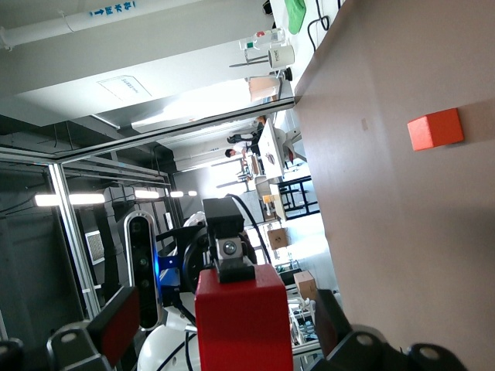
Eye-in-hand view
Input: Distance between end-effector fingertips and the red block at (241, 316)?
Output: 0.8 in
